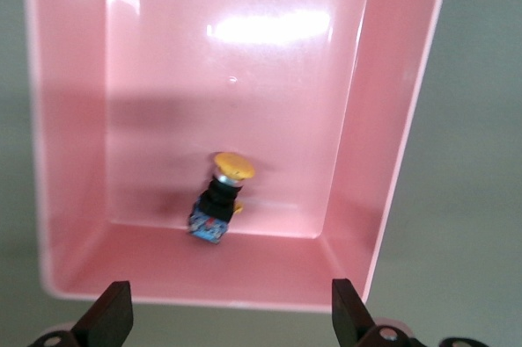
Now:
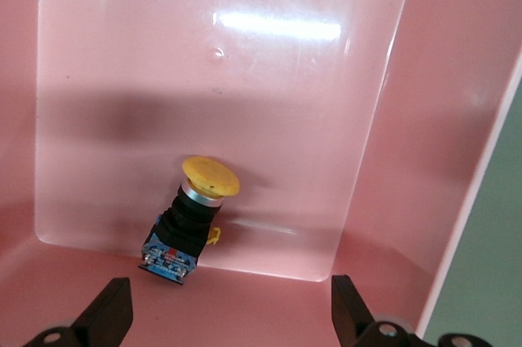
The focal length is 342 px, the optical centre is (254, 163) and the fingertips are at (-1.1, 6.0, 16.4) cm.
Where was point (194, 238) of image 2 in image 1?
[226, 209]
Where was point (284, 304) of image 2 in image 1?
[290, 253]
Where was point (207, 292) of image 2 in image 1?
[235, 249]
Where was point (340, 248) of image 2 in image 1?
[327, 211]
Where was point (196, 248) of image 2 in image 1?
[227, 216]
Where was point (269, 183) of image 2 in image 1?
[274, 168]
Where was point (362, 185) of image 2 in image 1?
[340, 164]
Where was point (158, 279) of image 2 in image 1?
[201, 241]
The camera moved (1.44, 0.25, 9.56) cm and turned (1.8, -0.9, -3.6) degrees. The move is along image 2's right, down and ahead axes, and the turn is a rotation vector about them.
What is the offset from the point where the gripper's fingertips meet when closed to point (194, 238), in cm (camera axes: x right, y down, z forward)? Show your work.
Same point in image 1: (226, 209)
Lens distortion: small
Corrected for the turn = (226, 209) rotated by (-1.8, 0.9, 3.6) degrees = (228, 218)
Parallax in x = 228 - 194 = 34 px
Pixels from centre = 228 - 254 = -26 px
Depth = (focal length * move right - pixels from centre * move ahead) / parallax = (342 * 1.44 - (-26) * 9.56) / 34 = (492.48 - (-248.56)) / 34 = 741.04 / 34 = 21.8 cm
Right of the camera = (x - centre x) * depth / focal length = (194 - 254) * 21.8 / 342 = -3.8 cm
Down from the camera = (y - centre y) * depth / focal length = (238 - 163) * 21.8 / 342 = 4.8 cm
Offset = (right, down, depth) - fingertips = (-3.8, 4.8, 21.8) - (-1.1, 6.0, 16.4) = (-2.7, -1.2, 5.4) cm
Would closing now pinch that exact spot? no
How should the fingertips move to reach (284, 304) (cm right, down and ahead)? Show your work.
Same point in image 1: (290, 253)
Lens distortion: small
Corrected for the turn = (290, 253) rotated by (-1.8, 0.9, 3.6) degrees = (290, 267)
Parallax in y = 267 - 304 = -37 px
Pixels from centre = 267 - 163 = 104 px
Depth = (focal length * move down - pixels from centre * move ahead) / parallax = (342 * 0.25 - 104 * 9.56) / (-37) = (85.5 - 994.24) / (-37) = -908.74 / (-37) = 24.6 cm
Right of the camera = (x - centre x) * depth / focal length = (284 - 254) * 24.6 / 342 = 2.2 cm
Down from the camera = (y - centre y) * depth / focal length = (304 - 163) * 24.6 / 342 = 10.1 cm
Offset = (right, down, depth) - fingertips = (2.2, 10.1, 24.6) - (-1.1, 6.0, 16.4) = (3.3, 4.1, 8.2) cm
Would closing now pinch that exact spot? no
